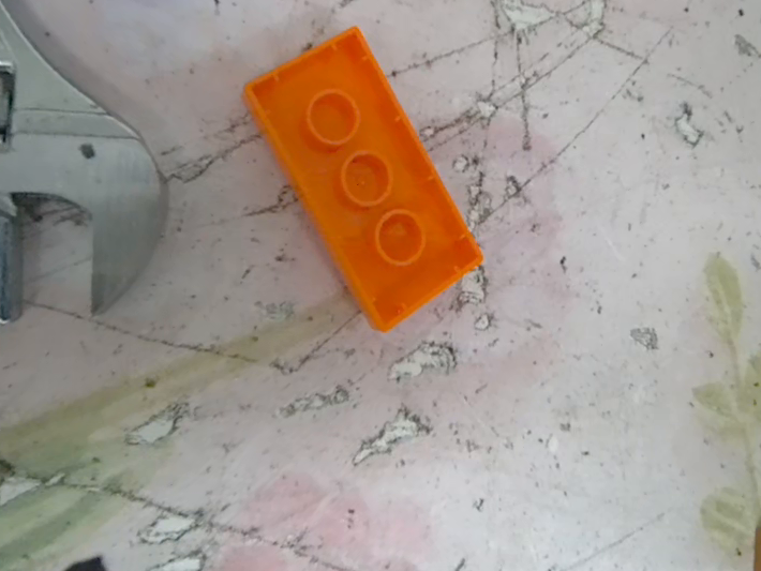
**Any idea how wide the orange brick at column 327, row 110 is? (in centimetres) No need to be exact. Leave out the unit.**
3

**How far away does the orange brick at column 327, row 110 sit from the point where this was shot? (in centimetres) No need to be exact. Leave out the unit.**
18

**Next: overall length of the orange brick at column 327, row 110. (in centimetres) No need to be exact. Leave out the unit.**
6

